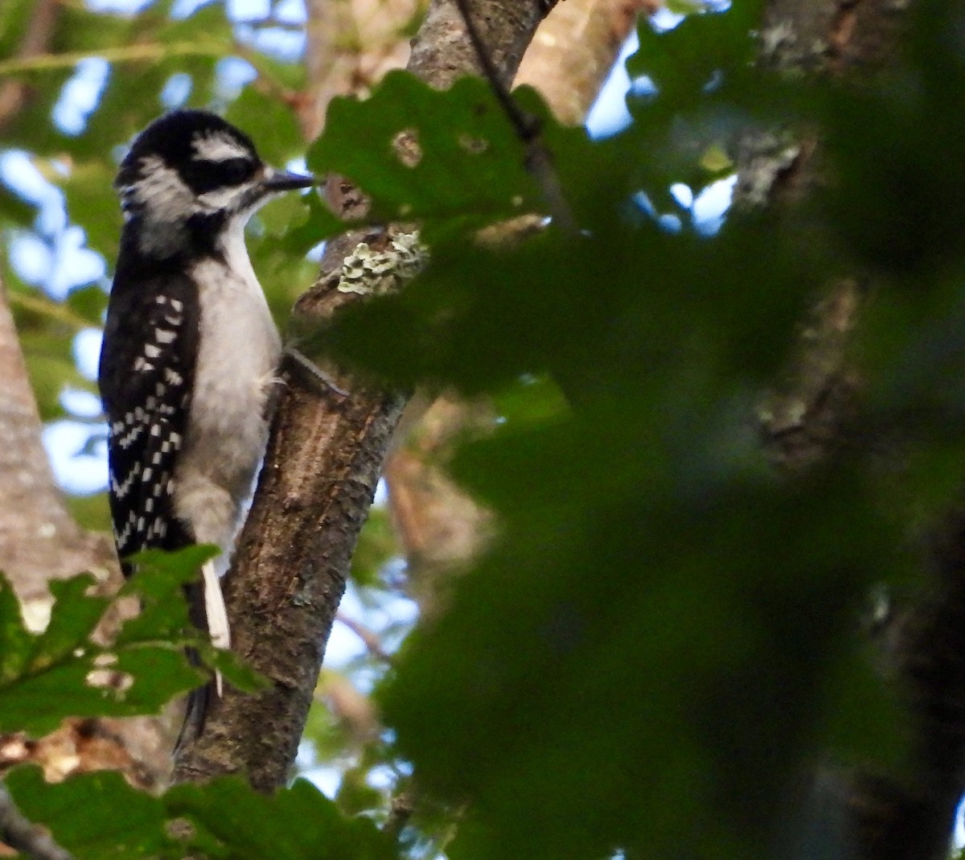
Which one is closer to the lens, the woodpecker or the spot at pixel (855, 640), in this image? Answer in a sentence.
The woodpecker and the spot at pixel (855, 640) differ in depth, and the closer of them is the spot at pixel (855, 640).
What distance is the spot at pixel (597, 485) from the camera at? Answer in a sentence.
The estimated depth of the spot at pixel (597, 485) from the camera is 0.231 metres.
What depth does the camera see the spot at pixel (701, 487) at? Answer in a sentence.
The range from the camera to the spot at pixel (701, 487) is 0.230 metres.
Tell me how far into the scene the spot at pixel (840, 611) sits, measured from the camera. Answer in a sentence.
From the lens, the spot at pixel (840, 611) is about 0.231 metres away.
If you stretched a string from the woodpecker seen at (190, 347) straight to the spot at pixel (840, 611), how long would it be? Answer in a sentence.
The distance of the woodpecker seen at (190, 347) from the spot at pixel (840, 611) is about 0.326 metres.
